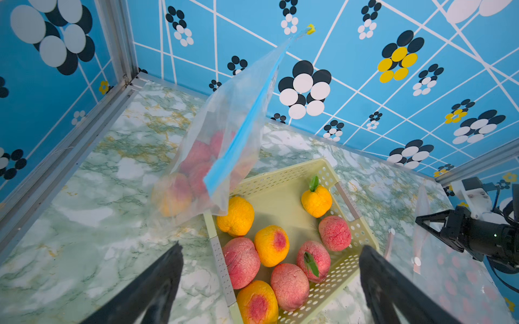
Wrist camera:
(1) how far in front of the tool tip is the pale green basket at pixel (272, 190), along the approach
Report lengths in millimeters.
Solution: 287 mm from the fingertips.
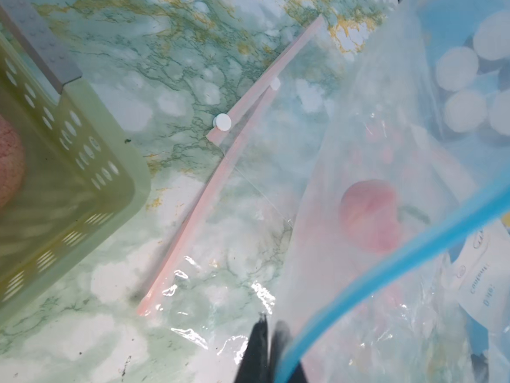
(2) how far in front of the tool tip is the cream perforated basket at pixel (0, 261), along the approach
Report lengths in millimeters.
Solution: 71 mm from the fingertips.
